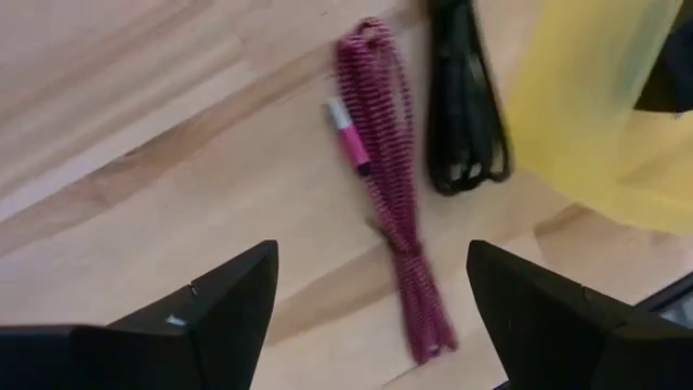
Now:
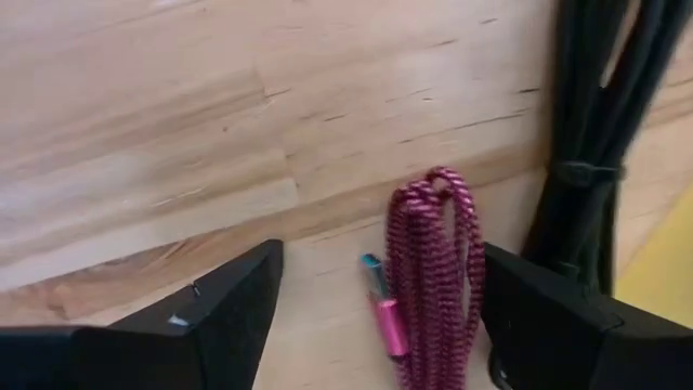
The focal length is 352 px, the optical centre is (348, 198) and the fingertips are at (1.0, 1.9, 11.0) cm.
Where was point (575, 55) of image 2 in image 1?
out of view
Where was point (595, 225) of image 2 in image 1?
[464, 29]
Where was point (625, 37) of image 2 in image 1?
out of view
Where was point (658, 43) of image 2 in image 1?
out of view
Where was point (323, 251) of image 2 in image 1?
[289, 109]
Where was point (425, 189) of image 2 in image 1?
[358, 39]
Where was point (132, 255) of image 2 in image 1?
[146, 142]
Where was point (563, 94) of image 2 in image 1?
out of view
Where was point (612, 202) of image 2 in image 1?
[471, 11]
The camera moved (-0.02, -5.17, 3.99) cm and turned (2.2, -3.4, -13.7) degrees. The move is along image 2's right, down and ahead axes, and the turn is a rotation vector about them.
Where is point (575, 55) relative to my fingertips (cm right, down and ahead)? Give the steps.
Match in image 1: out of view, so can't triangulate
Estimated depth ≈ 9.5 cm
Right of the camera = (x - centre x) * depth / focal length = (575 - 348) * 9.5 / 352 = 6.1 cm
Down from the camera = (y - centre y) * depth / focal length = (55 - 198) * 9.5 / 352 = -3.9 cm
From the fingertips = (right, down, depth) - fingertips = (6.1, -3.9, 9.5) - (1.0, 1.9, 11.0) = (5.1, -5.8, -1.5) cm
Between the fingers? no
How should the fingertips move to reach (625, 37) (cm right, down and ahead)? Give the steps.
Match in image 1: out of view, so can't triangulate
Estimated depth ≈ 9.3 cm
Right of the camera = (x - centre x) * depth / focal length = (625 - 348) * 9.3 / 352 = 7.3 cm
Down from the camera = (y - centre y) * depth / focal length = (37 - 198) * 9.3 / 352 = -4.3 cm
From the fingertips = (right, down, depth) - fingertips = (7.3, -4.3, 9.3) - (1.0, 1.9, 11.0) = (6.3, -6.2, -1.7) cm
Between the fingers? no
